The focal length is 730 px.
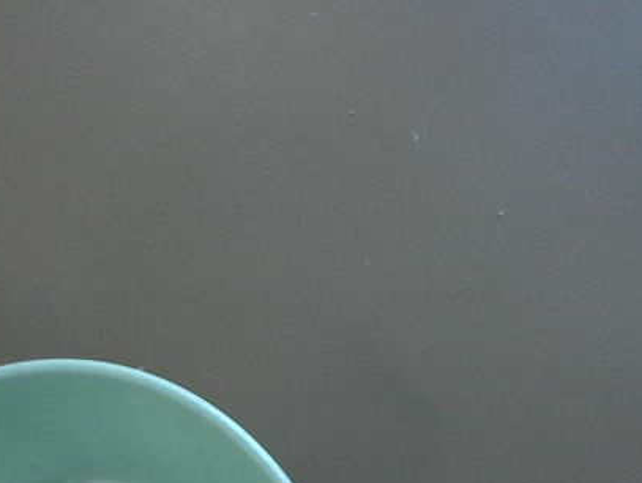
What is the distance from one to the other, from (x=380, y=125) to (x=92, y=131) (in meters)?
0.107

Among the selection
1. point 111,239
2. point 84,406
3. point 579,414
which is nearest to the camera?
point 84,406

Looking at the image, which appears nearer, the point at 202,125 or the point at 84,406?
the point at 84,406

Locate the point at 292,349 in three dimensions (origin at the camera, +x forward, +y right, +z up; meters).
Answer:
(0.246, -0.010, -0.037)

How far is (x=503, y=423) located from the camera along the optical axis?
0.776 feet

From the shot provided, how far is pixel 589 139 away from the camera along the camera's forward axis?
0.261 metres

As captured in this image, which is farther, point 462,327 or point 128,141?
point 128,141

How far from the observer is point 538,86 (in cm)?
26.7

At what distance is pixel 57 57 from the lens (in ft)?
0.921

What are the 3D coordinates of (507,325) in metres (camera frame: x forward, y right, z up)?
(0.245, 0.062, -0.028)

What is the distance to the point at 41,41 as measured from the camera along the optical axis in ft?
0.928

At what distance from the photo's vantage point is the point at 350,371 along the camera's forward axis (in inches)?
9.58

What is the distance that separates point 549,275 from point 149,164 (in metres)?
0.146

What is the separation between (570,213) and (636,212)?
22 millimetres

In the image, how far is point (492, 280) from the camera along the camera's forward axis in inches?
9.83

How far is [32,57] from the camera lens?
28.1 centimetres

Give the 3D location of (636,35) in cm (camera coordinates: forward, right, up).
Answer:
(27.1, 11.3, 7.4)

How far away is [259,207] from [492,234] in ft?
0.268

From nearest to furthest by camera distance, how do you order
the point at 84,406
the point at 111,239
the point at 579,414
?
the point at 84,406 → the point at 579,414 → the point at 111,239

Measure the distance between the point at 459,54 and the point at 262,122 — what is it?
7.6cm

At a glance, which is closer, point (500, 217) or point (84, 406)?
point (84, 406)

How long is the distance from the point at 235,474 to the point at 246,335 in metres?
0.053

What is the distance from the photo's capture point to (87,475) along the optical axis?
0.666 ft
